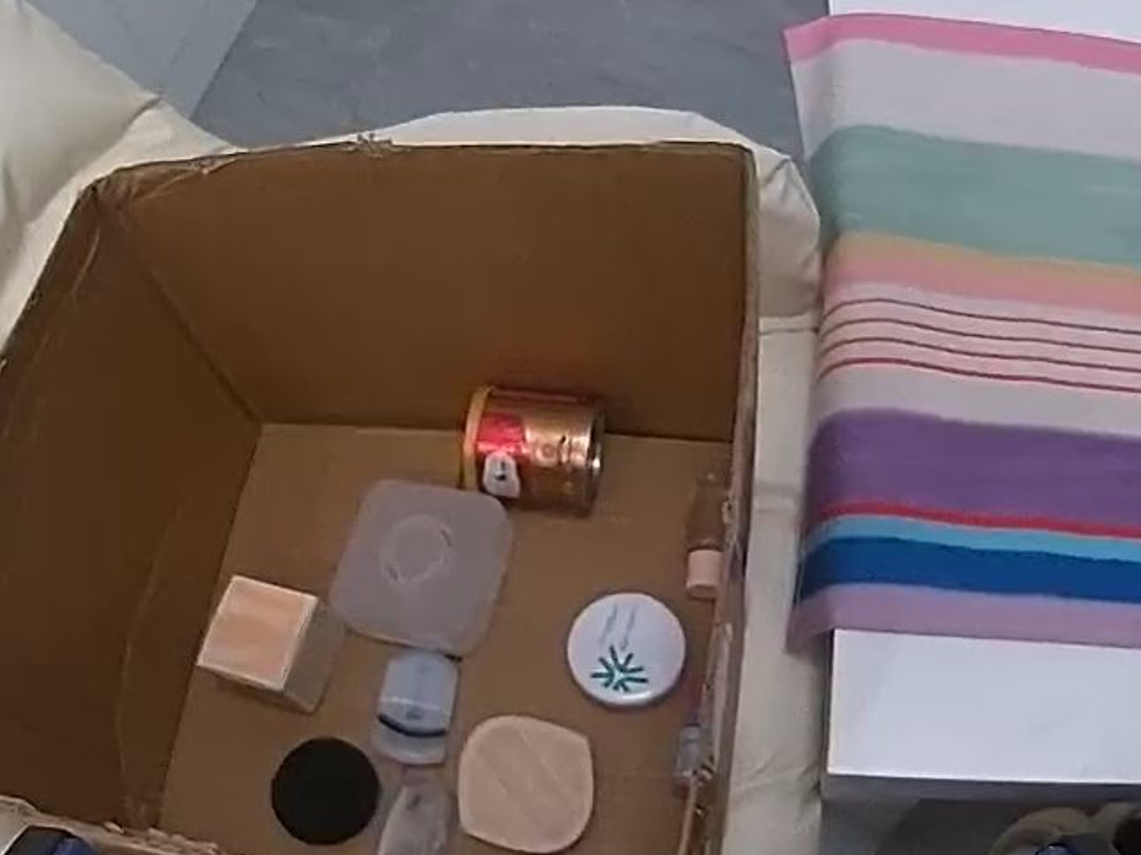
gripper aperture needed for the small wooden cube at (276,641)? Answer: 6.5 centimeters.
What is the distance between the camera and the small wooden cube at (276,641)? Answer: 51.1 centimeters.
Taking depth into account, what's the distance between the cardboard box at (246,337) and the small wooden cube at (276,641)? Answer: 16.0 centimeters.
